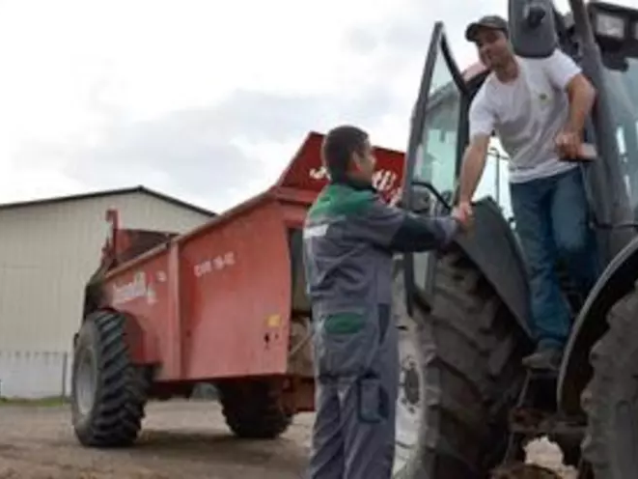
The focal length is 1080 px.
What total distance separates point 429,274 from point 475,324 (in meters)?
0.31

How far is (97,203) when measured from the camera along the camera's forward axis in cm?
3008

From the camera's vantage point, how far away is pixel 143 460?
9156 mm

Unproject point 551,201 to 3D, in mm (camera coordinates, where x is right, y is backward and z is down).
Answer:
(942, -4393, -154)

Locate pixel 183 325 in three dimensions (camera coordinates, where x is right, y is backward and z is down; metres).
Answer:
(-1.20, -9.57, 0.77)

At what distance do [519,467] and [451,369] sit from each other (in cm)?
55

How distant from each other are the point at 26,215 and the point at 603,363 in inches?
1071

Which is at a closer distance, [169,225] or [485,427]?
[485,427]

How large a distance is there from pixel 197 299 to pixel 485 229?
197 inches

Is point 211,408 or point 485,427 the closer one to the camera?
point 485,427

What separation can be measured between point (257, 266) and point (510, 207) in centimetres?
380

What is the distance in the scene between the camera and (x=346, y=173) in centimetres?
418

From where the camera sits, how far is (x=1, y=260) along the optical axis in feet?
94.8

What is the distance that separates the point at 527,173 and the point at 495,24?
616 mm

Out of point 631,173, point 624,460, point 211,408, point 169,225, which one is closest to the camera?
point 624,460

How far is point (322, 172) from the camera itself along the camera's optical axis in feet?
28.2

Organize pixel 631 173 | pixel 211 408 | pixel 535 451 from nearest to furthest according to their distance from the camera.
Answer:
pixel 631 173 < pixel 535 451 < pixel 211 408

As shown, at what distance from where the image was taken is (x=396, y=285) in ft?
16.0

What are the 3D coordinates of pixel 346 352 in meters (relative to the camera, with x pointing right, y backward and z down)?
(0.10, -3.97, 0.42)

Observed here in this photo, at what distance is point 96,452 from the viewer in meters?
9.73

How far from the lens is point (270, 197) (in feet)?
27.2

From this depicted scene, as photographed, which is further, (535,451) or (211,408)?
(211,408)

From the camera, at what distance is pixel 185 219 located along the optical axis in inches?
1232
